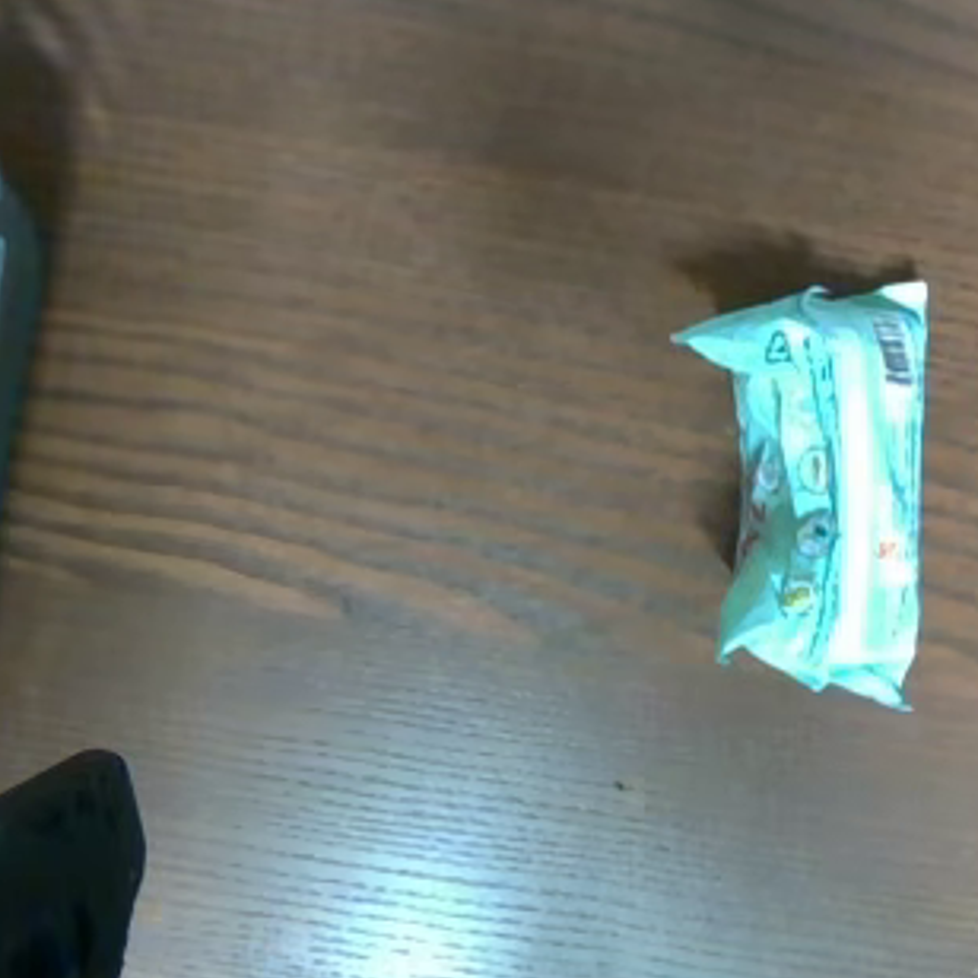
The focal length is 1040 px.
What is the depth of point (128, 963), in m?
0.302
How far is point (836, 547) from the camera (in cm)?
27.8
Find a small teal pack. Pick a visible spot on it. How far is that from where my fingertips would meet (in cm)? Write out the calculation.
Where the fingertips would meet: pixel (617, 814), depth ≈ 9.5 cm
Small teal pack: pixel (820, 354), depth ≈ 28.1 cm
Ahead = object depth - fingertip depth = 28.1 - 9.5 = 18.6 cm
Right of the fingertips ≈ 5.3 cm
Down from the fingertips ≈ -6.0 cm
Straight-line distance = √(ahead² + right² + down²) = √(18.6² + 5.3² + (-6.0)²) = 20.2 cm
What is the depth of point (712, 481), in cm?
32.0
